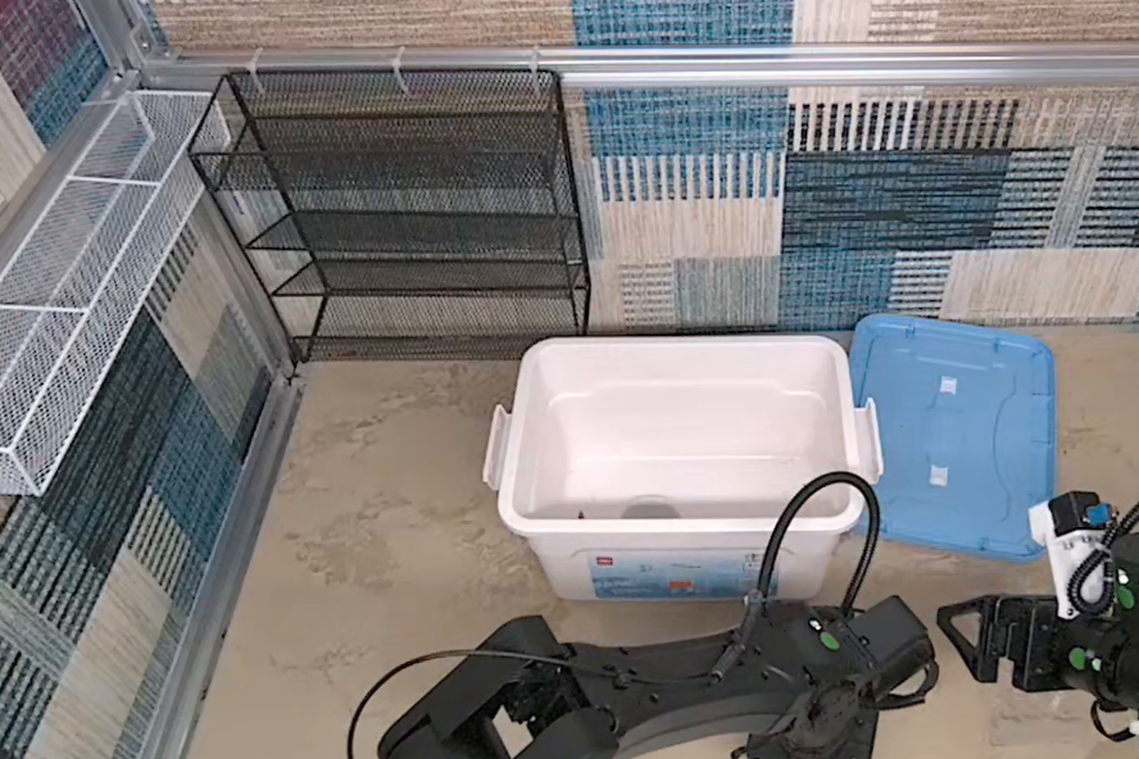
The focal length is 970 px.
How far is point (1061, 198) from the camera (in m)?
1.140
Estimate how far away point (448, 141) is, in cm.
105.9
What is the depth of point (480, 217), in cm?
113.3
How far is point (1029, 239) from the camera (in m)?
1.189
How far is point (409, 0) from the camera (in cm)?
93.1
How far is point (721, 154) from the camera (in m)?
1.085
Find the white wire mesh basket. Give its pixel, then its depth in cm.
(4, 412), 71.5 cm
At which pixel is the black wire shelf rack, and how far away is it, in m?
(372, 208), 1.122 m
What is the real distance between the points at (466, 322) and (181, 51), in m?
0.425
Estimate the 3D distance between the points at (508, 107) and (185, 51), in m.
0.311
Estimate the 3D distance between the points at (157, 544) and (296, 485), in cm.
15.7
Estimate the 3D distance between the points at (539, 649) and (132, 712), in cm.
64.7
